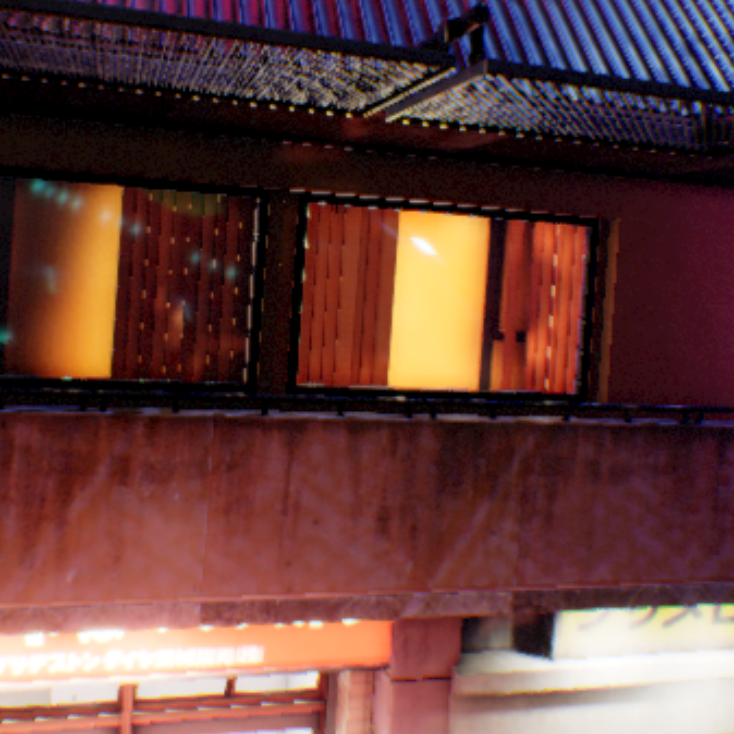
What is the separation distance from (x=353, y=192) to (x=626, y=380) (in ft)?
9.76

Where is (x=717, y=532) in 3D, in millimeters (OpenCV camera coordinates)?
(2314, 1053, 5377)

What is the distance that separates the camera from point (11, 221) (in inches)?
202

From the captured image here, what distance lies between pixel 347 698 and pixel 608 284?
161 inches

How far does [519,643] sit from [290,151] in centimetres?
439

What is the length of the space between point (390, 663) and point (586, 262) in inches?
145

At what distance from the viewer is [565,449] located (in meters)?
4.85

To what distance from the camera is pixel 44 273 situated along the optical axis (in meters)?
5.30

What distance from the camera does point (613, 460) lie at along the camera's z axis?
4998mm

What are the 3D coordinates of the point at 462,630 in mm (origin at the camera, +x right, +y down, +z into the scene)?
(697, 2032, 6122)

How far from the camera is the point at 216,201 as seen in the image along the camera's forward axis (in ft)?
17.8

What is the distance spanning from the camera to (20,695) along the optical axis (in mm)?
9929

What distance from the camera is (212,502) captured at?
161 inches

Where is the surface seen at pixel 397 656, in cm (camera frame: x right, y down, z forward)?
(17, 213, 576)

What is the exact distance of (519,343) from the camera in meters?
6.92

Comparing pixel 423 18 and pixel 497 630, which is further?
pixel 497 630

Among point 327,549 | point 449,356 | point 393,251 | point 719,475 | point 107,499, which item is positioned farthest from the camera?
point 449,356

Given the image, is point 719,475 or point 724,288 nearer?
point 719,475

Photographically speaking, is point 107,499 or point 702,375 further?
point 702,375

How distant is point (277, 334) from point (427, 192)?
1.68 meters

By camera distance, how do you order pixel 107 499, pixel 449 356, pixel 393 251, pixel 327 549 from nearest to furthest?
pixel 107 499 → pixel 327 549 → pixel 393 251 → pixel 449 356

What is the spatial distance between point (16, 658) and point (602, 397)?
507cm

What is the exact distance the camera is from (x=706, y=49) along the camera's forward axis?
5447 mm
